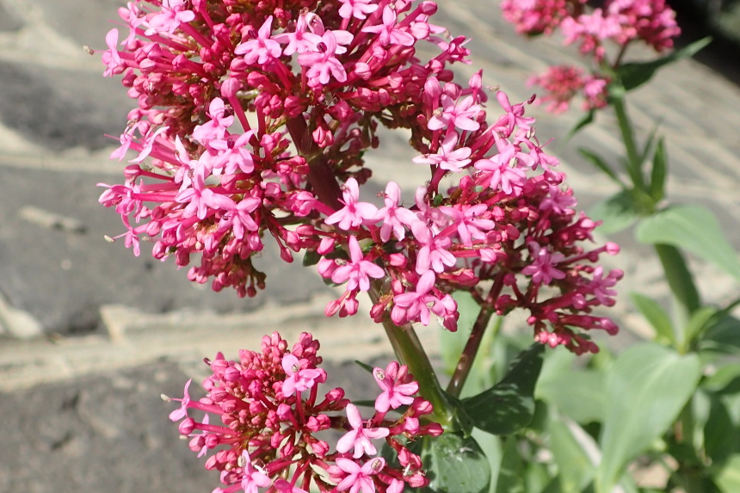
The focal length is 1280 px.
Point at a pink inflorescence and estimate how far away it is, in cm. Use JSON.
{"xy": [289, 169], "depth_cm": 20.4}
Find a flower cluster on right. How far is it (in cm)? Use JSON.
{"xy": [584, 3], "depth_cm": 37.8}
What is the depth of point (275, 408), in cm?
21.3
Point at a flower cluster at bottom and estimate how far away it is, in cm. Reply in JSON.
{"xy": [292, 431], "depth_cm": 21.2}
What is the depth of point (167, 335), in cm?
38.9
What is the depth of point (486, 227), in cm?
20.3
